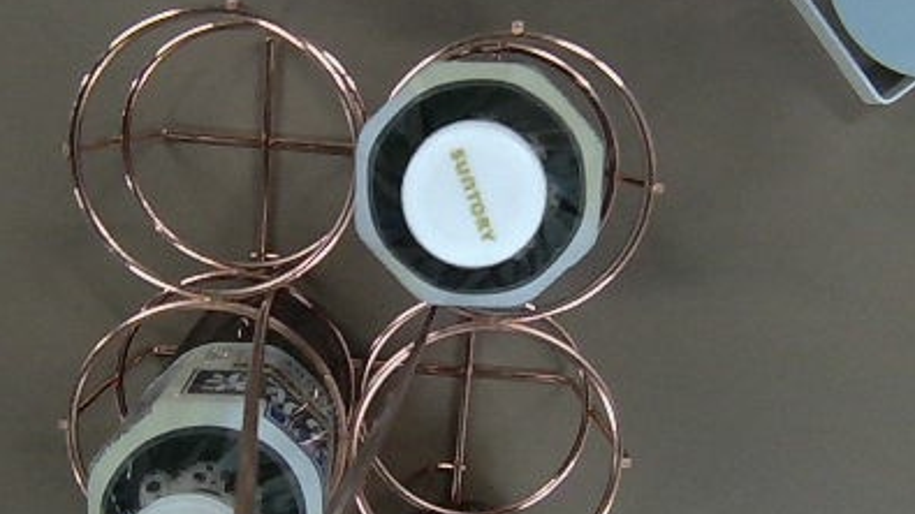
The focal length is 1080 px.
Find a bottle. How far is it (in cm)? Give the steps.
Position in the image: (480, 163)
Endpoints: (481, 63), (481, 309)
Span in the image = 309 - 63 = 246 px
Actual span: about 6.7 cm
Depth = focal length * actual span / span in the image = 1080 * 6.7 / 246 = 29.4 cm
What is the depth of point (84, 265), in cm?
44.5
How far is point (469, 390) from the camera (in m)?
0.462
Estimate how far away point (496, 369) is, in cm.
46.3
